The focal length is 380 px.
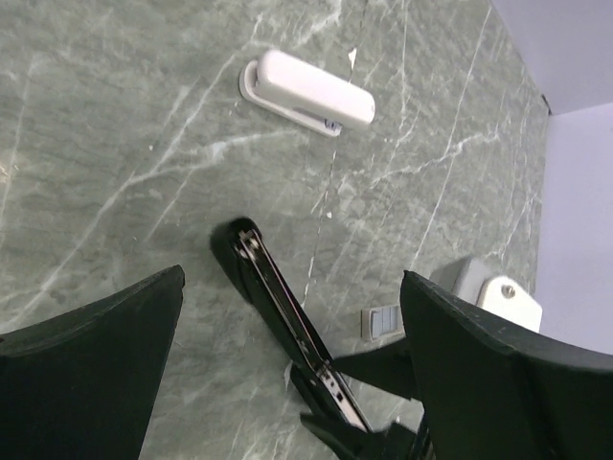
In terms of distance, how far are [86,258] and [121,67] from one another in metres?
0.12

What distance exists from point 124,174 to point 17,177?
0.05 meters

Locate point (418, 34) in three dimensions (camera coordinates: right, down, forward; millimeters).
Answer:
(138, -241, 454)

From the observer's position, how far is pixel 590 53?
683 mm

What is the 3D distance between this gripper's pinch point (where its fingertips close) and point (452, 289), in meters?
0.07

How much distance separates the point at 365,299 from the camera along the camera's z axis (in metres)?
0.38

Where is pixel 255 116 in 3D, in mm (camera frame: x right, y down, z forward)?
(-39, -90, 290)

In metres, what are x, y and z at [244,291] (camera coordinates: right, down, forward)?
(-0.044, 0.043, 0.275)

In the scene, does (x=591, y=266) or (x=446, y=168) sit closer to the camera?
(x=446, y=168)

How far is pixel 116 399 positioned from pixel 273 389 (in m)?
0.22

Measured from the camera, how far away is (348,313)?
35.8 cm

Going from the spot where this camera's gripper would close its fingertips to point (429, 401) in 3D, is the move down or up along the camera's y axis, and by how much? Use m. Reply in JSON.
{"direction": "down", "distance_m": 0.033}

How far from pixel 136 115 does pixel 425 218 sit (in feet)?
1.12

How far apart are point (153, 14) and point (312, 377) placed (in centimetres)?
28.2

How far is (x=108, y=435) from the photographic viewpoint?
9.4 cm

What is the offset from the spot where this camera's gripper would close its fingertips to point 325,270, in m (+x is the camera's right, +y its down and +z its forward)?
(0.024, 0.017, 0.189)

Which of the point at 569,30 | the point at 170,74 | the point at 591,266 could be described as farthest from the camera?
the point at 591,266

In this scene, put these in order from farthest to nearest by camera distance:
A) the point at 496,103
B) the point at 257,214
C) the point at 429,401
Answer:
1. the point at 496,103
2. the point at 257,214
3. the point at 429,401

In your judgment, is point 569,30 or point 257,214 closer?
point 257,214

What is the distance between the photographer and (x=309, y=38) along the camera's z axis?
332mm

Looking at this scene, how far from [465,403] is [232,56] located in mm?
271

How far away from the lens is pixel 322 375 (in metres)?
0.30

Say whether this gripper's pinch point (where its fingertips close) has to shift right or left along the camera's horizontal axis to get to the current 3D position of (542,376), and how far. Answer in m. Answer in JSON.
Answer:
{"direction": "right", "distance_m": 0.044}

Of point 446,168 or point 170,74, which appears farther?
point 446,168

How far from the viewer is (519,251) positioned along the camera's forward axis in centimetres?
67.3

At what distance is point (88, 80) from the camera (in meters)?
0.21

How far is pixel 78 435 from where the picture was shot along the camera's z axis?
3.21 inches
